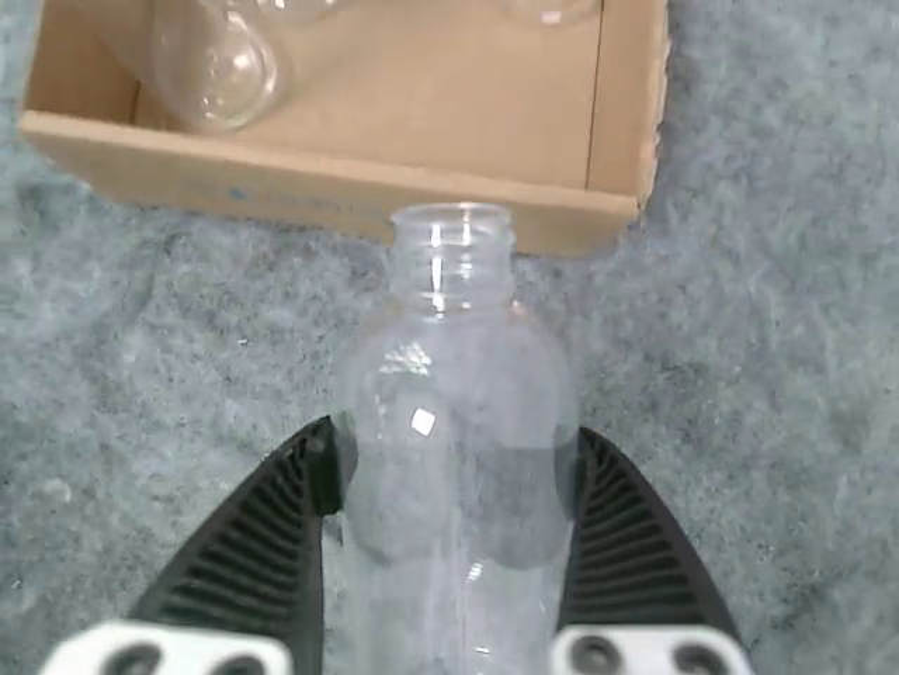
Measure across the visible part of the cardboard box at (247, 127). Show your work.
Physical size ≈ 15.8 cm
Edges: (21, 127), (656, 127)
Size in pixels = 656 - 21 = 635 px
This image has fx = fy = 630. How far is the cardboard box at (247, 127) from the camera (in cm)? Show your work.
Depth = focal length × physical size / size in pixels = 630 × 15.8 / 635 = 15.7 cm
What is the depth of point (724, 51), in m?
0.23
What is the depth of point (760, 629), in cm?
20.8
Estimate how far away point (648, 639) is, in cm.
7.9
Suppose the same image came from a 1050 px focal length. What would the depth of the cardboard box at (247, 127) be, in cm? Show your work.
Depth = focal length × physical size / size in pixels = 1050 × 15.8 / 635 = 26.1 cm
